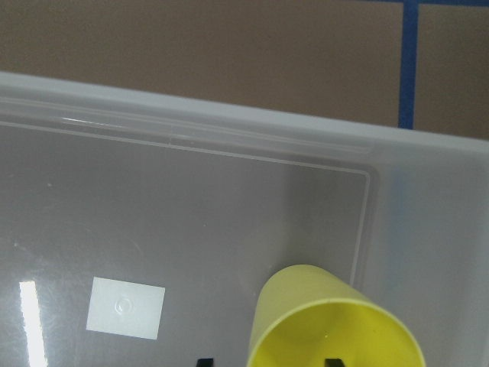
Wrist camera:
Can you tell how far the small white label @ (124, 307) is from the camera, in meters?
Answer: Estimated at 0.22 meters.
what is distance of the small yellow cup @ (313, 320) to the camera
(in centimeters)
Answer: Around 22 centimeters.
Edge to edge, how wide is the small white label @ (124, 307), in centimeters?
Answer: I'd put it at 4 centimeters.
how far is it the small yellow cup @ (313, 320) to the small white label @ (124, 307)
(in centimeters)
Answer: My estimate is 12 centimeters.
